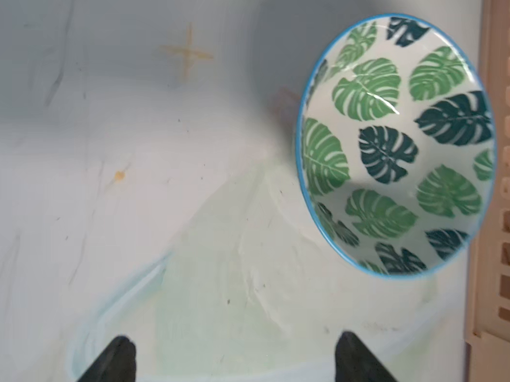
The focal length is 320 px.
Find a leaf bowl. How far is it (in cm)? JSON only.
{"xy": [394, 124], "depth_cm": 20.9}
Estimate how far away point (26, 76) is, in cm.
16.2
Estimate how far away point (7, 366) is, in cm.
15.4
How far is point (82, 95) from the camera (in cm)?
16.9
